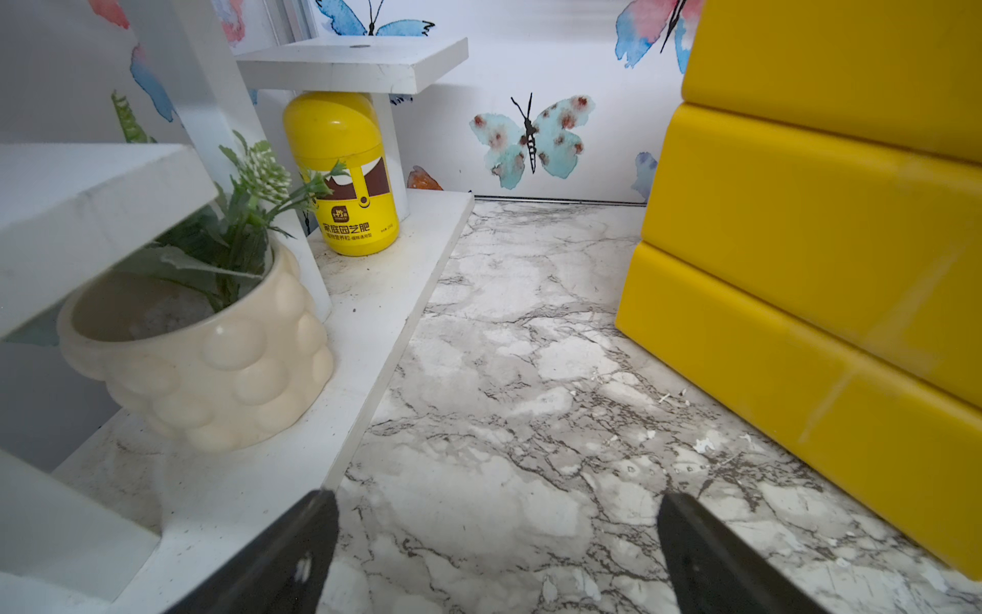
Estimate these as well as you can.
Which vertical adjustment, up or down in the camera picture, aims the jaws straight at the potted plant?
Answer: Up.
Would the gripper still be short of the potted plant after advancing 200 mm in the direction it points?
Answer: No.
How big is the sideways gap from the hand to the potted plant, and which way in millimetres?
Answer: 130 mm to the left.
does the yellow bottle fall within 520 mm of gripper tips
Answer: Yes.
For the fingertips to meet the yellow drawer @ (x=840, y=226), what sideways, vertical and forward/back shift is required in millimetres?
Answer: 140 mm to the right, 54 mm up and 77 mm forward.
Tell me the distance from the camera to the cream bobbled plant pot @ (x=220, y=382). Use millimetres.
Answer: Around 166 mm.
For alignment with the cream bobbled plant pot, what lateral step should the arm take in millimetres?
Answer: 133 mm to the left.
